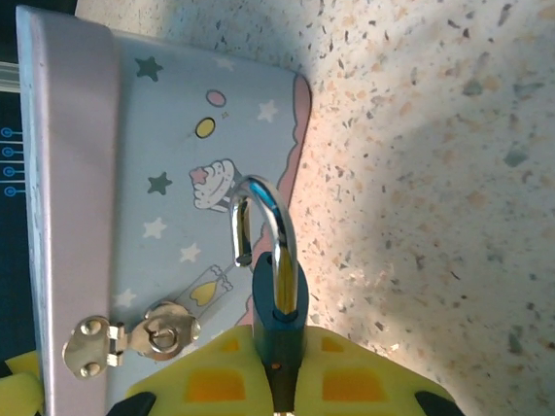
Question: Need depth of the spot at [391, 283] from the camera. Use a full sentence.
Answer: The range from the camera to the spot at [391, 283] is 9.9 cm.

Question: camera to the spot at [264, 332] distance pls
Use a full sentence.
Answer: From the viewpoint of this photo, the spot at [264, 332] is 7.4 cm away.

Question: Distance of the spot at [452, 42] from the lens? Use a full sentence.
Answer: The z-distance from the camera to the spot at [452, 42] is 8.3 cm.

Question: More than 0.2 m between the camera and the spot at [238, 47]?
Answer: No.

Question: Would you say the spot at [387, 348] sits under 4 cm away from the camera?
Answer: No.

